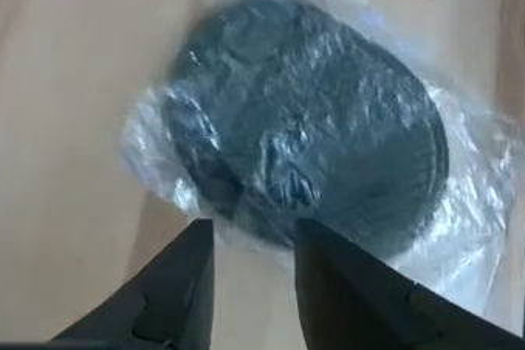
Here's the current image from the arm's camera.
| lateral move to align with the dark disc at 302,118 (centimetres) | right by 1.6 |
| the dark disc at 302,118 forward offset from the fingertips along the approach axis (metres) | 0.047 |
